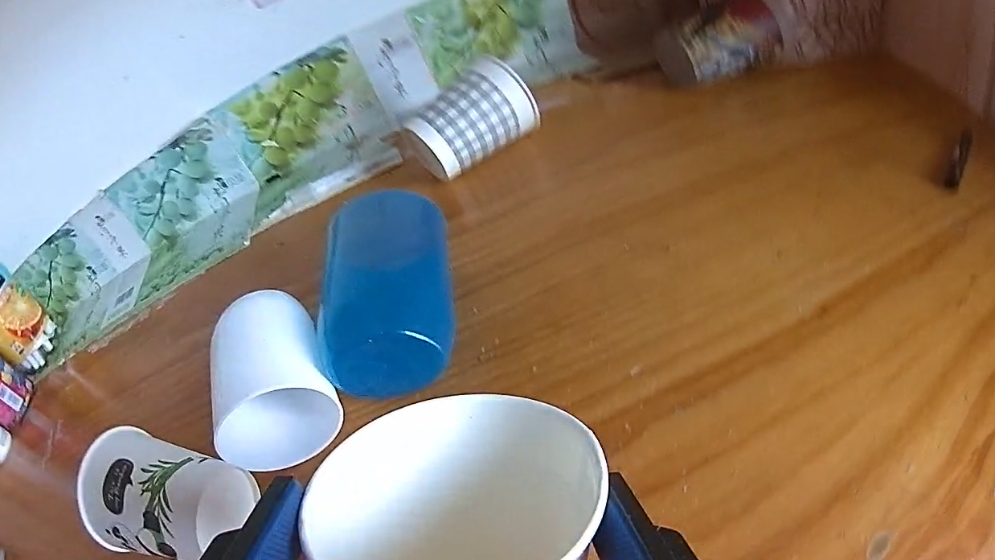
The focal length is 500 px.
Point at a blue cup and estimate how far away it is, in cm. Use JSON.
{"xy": [386, 323], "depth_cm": 21.7}
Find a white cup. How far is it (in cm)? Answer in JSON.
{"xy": [279, 409], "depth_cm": 23.1}
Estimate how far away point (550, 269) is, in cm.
27.1
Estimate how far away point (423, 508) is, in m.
0.125
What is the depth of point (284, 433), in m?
0.237
